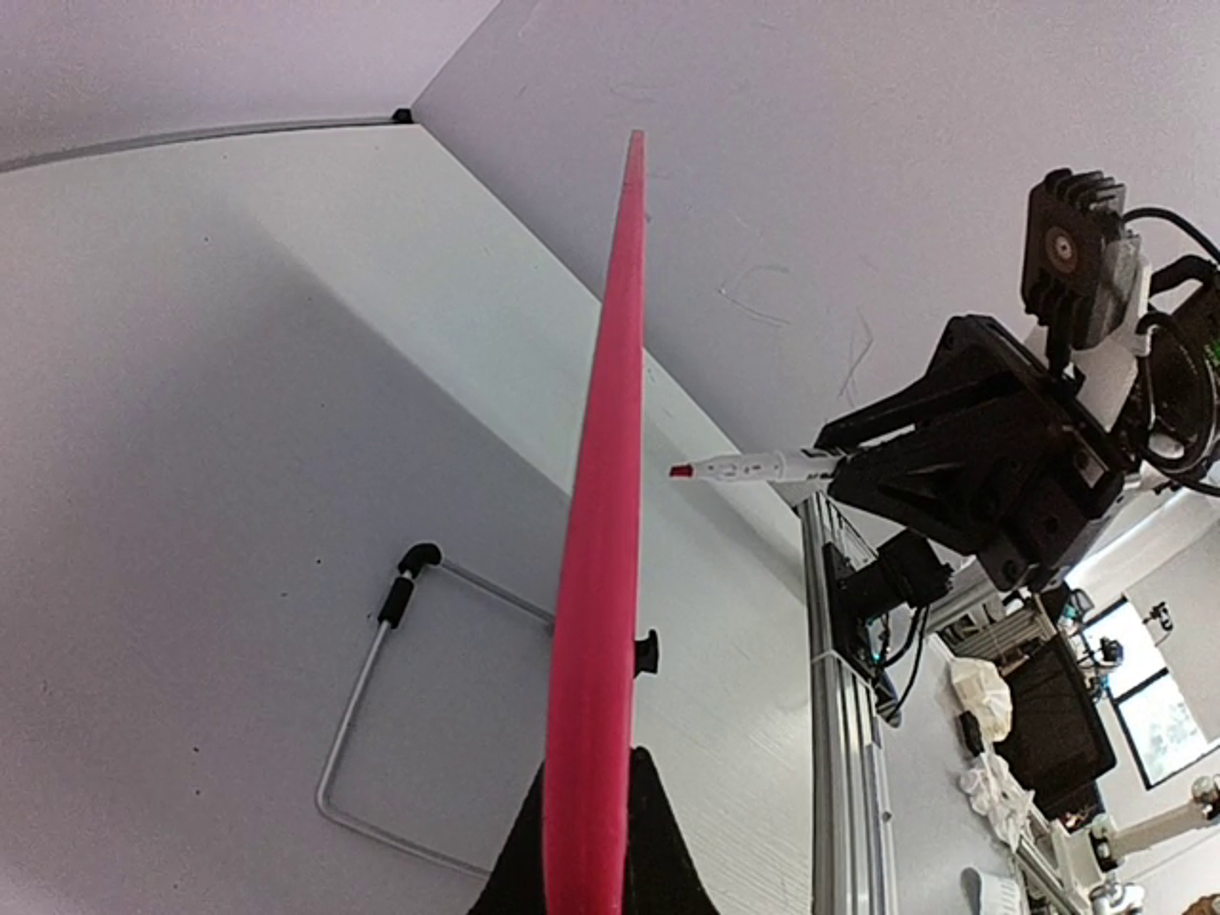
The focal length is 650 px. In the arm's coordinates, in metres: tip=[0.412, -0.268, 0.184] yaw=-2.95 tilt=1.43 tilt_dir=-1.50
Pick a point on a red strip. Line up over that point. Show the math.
Red strip: pixel (607, 553)
Where the gripper would land: (265, 896)
Error right in the picture ≈ -0.034 m (measured in the arm's xy plane; from this camera angle, the point appears right of the landing spot)
Error up in the picture ≈ -0.002 m
Picture right, in the arm's axes = (cos(yaw), sin(yaw)) = (cos(-2.95), sin(-2.95)) = (-0.982, -0.190)
Picture up, in the arm's axes = (-sin(yaw), cos(yaw)) = (0.190, -0.982)
Move = error right × picture right + error up × picture up = -0.034 × (-0.982, -0.190) + (-0.002) × (0.190, -0.982) = (0.033, 0.008) m
Target = tip + move = (0.412, -0.268) + (0.033, 0.008) = (0.445, -0.260) m
Length of the move = √(0.033² + 0.008²) = 0.034 m
Lined up before the move (within 0.02 m)? 0.034 ≥ 0.02, so no
